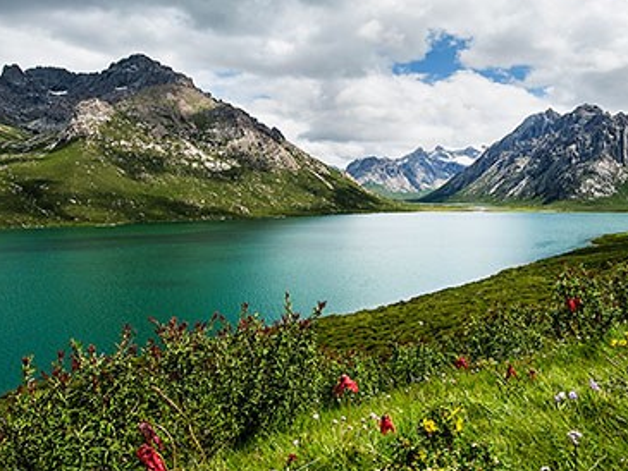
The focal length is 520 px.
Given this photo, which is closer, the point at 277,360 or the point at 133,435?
the point at 133,435

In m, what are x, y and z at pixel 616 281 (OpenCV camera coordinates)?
(10.68, 1.68, 16.68)

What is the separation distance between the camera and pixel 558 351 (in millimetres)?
7757

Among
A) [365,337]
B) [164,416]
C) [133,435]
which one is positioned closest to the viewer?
[133,435]

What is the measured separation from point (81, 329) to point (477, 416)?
294 ft

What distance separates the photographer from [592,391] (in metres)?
4.32

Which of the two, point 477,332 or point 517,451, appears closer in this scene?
point 517,451

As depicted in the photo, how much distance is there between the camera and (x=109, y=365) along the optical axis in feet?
31.7

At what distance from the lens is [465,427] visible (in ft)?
15.9

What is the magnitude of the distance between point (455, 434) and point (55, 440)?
6.37m

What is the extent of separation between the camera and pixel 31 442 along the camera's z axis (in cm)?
807

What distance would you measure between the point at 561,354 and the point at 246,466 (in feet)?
15.0

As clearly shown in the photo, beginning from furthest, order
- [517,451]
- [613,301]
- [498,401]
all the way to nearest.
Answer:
[613,301] > [498,401] > [517,451]

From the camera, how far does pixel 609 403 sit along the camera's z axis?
3.88 metres

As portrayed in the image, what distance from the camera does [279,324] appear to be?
1295cm

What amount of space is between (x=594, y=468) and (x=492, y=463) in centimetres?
91

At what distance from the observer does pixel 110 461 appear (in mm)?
7911

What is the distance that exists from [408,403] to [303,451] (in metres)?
1.74

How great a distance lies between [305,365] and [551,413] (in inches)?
296

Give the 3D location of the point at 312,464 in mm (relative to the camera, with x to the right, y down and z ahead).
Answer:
(75, 2357, 5715)

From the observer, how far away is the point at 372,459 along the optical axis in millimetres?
5138

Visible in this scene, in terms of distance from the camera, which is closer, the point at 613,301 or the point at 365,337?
the point at 613,301

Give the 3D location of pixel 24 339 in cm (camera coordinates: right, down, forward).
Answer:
(-3756, 1388, 8396)
